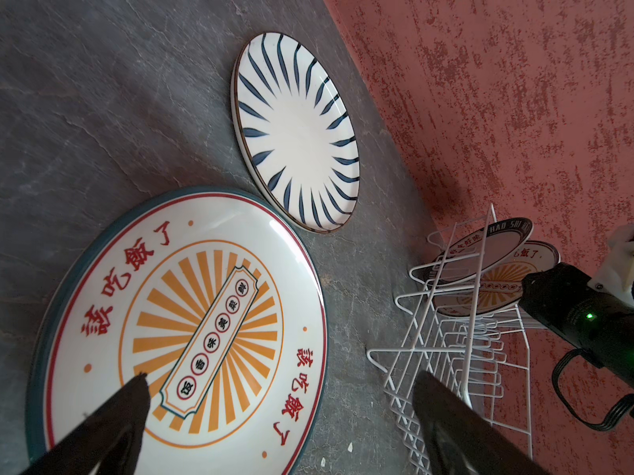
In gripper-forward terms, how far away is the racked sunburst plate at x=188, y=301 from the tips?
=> 75mm
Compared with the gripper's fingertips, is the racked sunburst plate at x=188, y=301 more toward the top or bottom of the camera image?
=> Top
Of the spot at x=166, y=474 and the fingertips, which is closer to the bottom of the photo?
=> The spot at x=166, y=474
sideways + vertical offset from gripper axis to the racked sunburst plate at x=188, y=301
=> Left by 58mm / down by 24mm
